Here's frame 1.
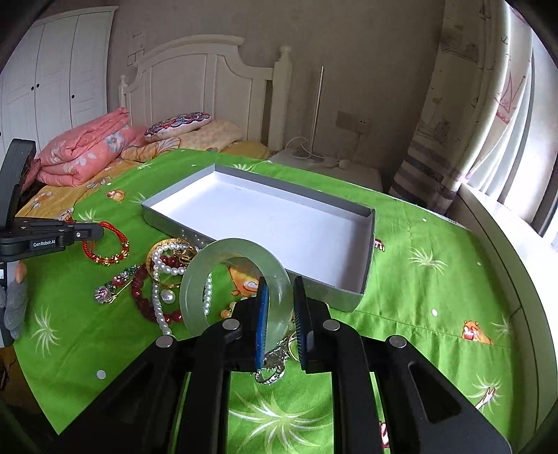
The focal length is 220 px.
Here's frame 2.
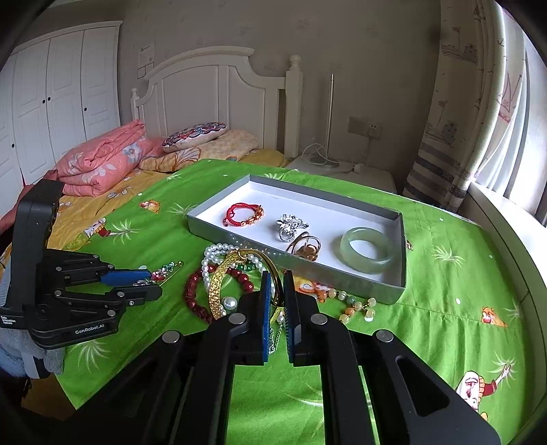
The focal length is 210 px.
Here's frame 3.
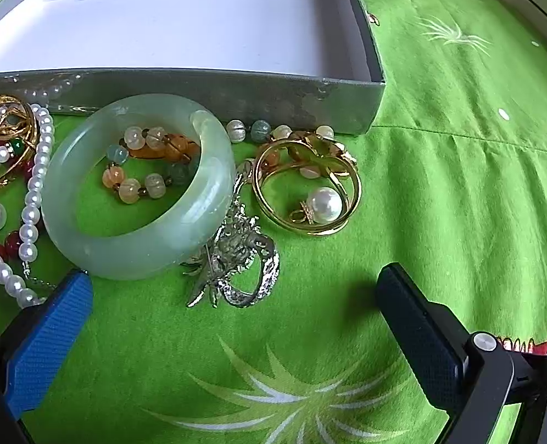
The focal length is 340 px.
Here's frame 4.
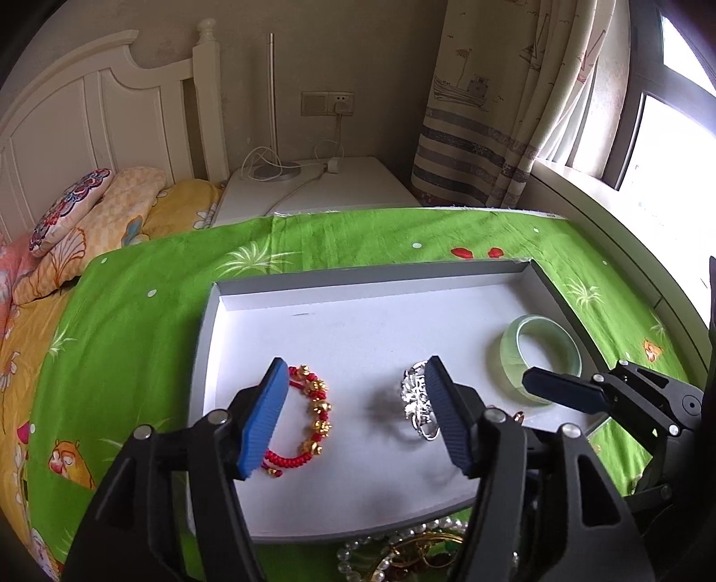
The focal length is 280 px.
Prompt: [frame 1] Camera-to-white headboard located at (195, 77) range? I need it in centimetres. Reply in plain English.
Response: About 100.5 centimetres from the camera.

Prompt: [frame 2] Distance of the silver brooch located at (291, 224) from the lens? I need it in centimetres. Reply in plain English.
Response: Maybe 30.2 centimetres.

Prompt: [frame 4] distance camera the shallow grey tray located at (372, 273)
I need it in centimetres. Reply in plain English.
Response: About 21.7 centimetres from the camera.

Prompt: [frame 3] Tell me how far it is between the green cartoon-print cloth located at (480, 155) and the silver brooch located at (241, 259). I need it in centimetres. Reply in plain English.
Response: Just about 14.0 centimetres.

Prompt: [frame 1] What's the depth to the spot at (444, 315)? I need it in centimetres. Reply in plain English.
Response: Looks like 19.1 centimetres.

